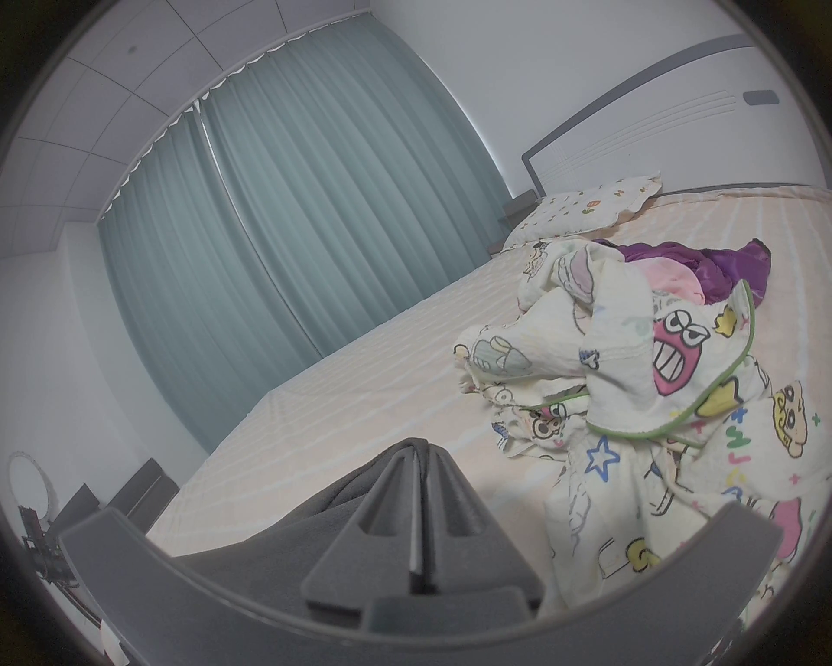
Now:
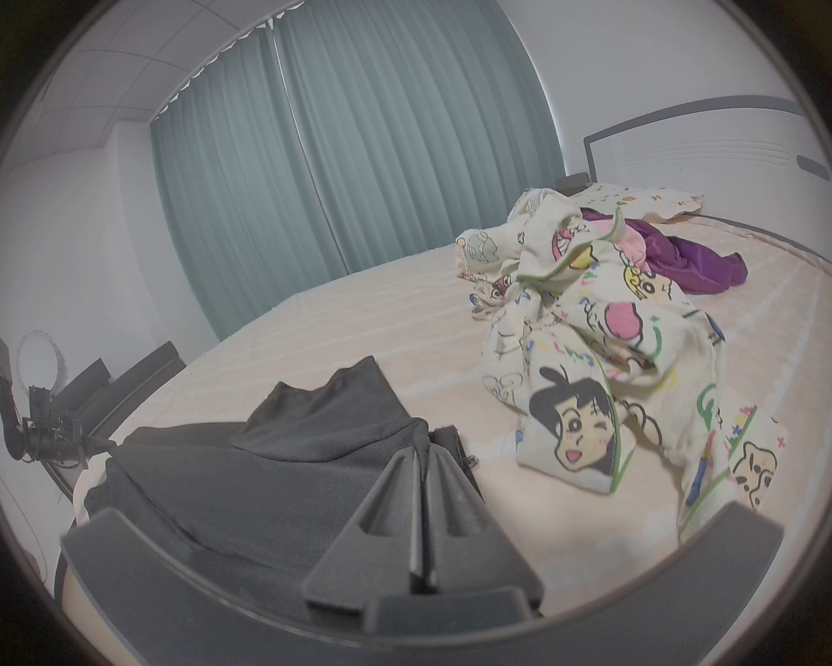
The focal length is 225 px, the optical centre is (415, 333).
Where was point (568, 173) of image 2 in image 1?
[514, 195]
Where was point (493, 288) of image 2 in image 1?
[533, 418]
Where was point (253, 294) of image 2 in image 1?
[228, 395]
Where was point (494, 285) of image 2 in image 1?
[534, 414]
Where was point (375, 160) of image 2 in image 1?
[322, 233]
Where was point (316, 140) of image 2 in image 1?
[259, 224]
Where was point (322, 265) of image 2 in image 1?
[293, 353]
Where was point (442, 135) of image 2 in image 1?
[382, 192]
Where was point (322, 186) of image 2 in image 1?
[274, 271]
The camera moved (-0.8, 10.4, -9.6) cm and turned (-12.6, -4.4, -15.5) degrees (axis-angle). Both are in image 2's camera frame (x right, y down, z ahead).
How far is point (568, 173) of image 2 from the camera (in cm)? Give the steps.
Same point in image 1: (514, 195)
Lens distortion: too large to triangulate
Depth by eye ≈ 115.4 cm
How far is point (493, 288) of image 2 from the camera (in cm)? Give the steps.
Same point in image 1: (533, 418)
Lens distortion: too large to triangulate
Depth by eye ≈ 24.9 cm
